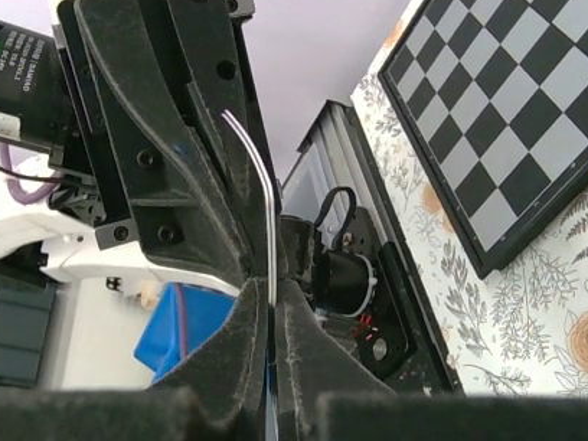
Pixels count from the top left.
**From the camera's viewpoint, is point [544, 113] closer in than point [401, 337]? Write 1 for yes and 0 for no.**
1

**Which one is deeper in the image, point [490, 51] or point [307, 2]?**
The more distant is point [307, 2].

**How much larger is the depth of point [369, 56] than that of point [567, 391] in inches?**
By about 16in.

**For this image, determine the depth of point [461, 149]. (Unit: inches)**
Its depth is about 19in.

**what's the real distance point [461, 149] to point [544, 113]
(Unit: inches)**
approx 3in

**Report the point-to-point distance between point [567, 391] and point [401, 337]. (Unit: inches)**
About 7in apart.

